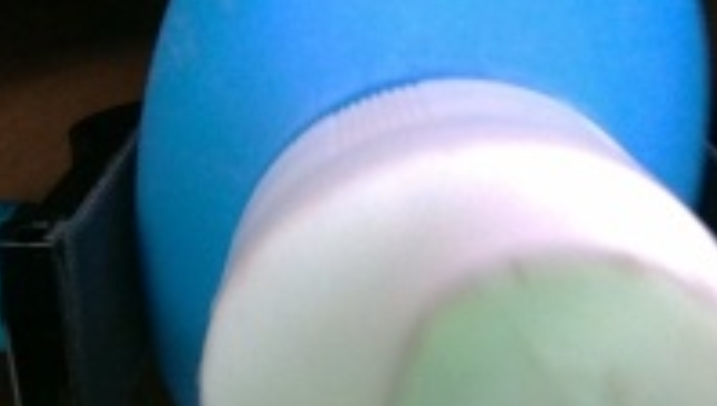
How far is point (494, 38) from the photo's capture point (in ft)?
0.24

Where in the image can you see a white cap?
[472,324]

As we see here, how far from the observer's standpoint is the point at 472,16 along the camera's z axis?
0.07 m

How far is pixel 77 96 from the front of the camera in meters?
0.15

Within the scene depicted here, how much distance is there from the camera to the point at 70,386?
74 mm

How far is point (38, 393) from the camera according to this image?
7.4 centimetres
